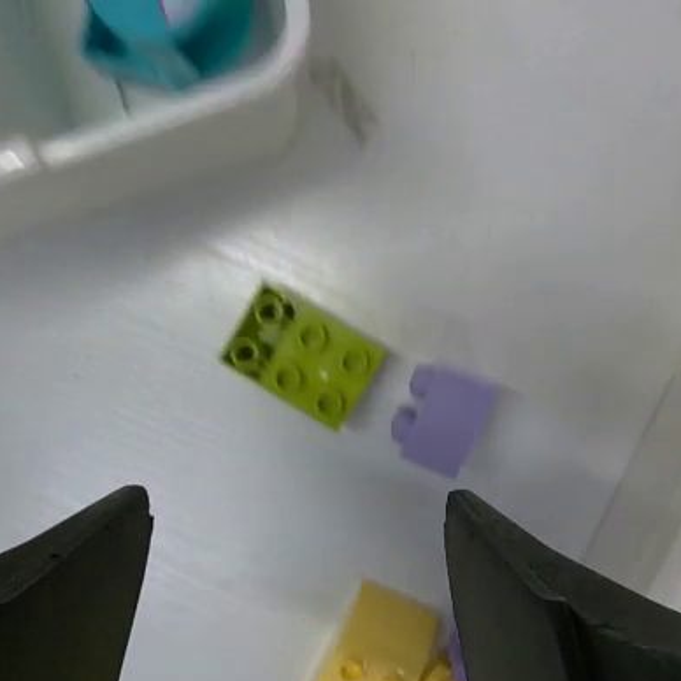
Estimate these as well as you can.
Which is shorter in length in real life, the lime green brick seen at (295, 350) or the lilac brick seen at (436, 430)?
lilac brick
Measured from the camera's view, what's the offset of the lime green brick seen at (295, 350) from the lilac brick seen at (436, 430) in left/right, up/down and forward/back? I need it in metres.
left: 0.044, up: 0.026, forward: 0.012
